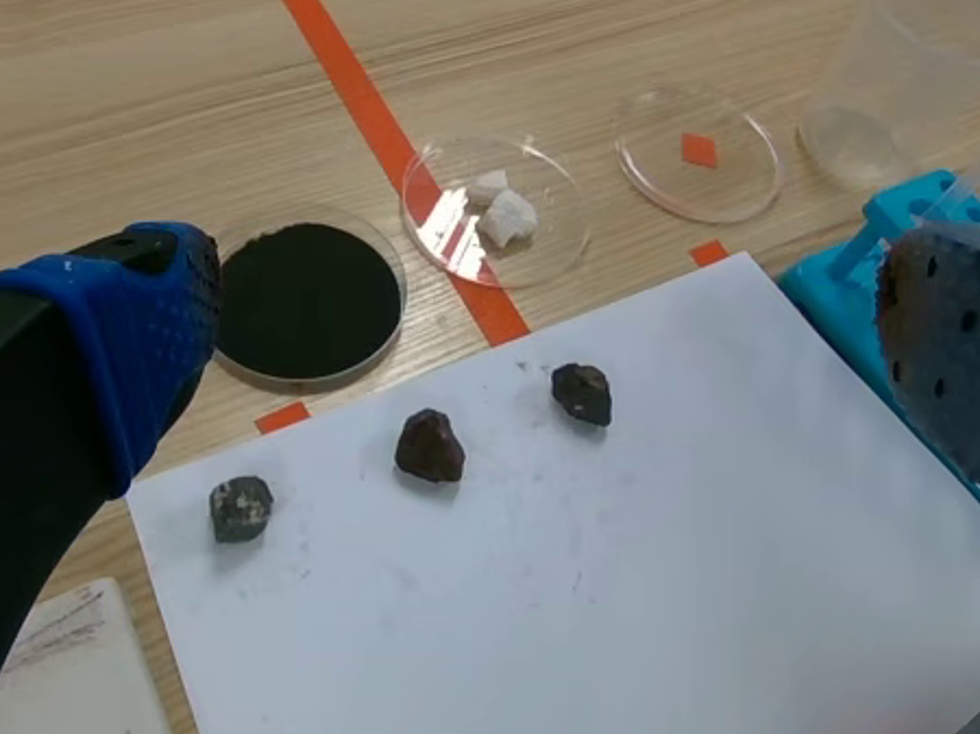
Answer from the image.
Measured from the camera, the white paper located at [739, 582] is three hundred twenty-four millimetres away.
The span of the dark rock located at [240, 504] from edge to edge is twenty-one millimetres.
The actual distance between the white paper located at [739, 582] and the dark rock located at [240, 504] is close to one hundred eighty-seven millimetres.
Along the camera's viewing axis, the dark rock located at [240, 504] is two hundred eighty-nine millimetres out.
